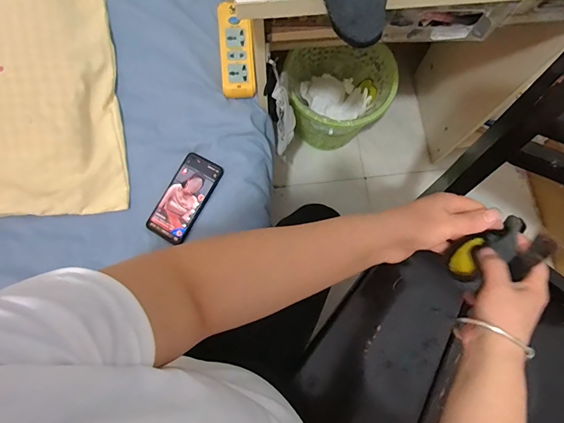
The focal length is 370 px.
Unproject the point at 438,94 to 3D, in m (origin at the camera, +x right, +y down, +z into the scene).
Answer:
(0.448, -0.334, 1.055)

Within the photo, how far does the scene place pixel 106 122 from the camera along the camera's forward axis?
653 millimetres

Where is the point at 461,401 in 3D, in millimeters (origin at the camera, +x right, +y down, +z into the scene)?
(164, 173, 336)

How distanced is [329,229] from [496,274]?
18.0 centimetres

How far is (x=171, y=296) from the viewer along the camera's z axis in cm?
29.7

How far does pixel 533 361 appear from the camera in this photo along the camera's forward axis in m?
0.631

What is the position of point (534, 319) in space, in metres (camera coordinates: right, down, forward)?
(0.245, 0.104, 0.357)

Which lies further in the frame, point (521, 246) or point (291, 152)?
point (291, 152)

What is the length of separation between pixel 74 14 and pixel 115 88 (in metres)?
0.136

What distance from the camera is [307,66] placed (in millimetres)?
1009

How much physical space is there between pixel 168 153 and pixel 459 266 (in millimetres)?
499

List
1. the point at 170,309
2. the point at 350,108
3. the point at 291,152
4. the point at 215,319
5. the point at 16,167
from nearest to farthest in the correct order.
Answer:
the point at 170,309, the point at 215,319, the point at 16,167, the point at 350,108, the point at 291,152

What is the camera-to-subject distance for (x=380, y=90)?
0.954 metres

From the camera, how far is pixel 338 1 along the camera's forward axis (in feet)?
1.200

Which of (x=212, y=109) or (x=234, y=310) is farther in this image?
(x=212, y=109)

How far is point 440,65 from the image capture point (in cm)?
104.7

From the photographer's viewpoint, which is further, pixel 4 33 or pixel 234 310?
pixel 4 33

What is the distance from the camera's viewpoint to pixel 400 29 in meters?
0.501

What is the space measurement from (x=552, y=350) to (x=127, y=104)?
2.805 ft

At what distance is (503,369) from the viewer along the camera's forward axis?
325mm

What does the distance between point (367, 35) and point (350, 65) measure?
2.182ft

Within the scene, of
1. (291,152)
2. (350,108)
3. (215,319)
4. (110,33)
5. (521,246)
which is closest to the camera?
(215,319)

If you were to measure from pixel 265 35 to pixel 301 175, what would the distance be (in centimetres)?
61.6
